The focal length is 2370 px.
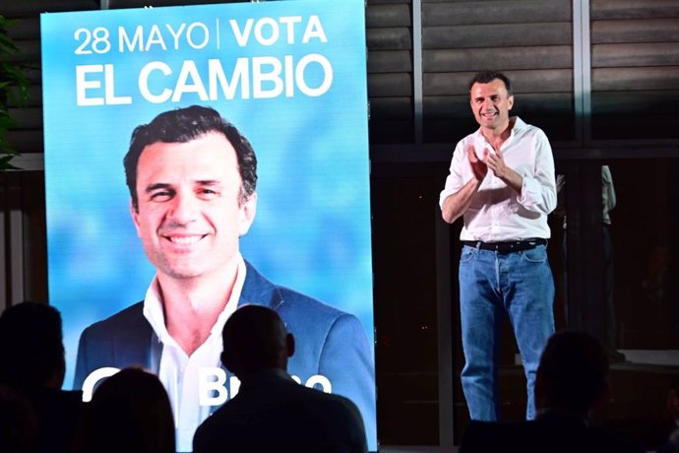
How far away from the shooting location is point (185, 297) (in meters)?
13.3

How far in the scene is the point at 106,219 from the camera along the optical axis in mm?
13445

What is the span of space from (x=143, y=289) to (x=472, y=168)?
2.00 m

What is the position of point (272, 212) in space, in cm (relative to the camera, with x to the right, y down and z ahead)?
(-37, -8, 1315)

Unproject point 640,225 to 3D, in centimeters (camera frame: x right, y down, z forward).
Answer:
(177, -1, 1397)

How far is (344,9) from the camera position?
42.9ft

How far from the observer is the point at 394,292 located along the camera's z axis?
47.3 feet

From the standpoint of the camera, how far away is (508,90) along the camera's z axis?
539 inches

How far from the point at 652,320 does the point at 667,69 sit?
1.51 metres

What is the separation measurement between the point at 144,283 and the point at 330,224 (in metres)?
1.20

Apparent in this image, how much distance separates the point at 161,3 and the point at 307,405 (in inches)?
315

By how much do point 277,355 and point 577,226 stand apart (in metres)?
7.08

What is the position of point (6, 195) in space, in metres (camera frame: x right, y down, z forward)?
(-2.08, -0.19, 14.84)

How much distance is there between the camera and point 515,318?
1320cm

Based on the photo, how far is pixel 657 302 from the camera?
14.0 meters

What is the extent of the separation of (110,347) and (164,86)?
1.50 meters

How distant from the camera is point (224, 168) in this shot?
13.2 m

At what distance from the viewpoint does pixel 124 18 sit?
13477mm
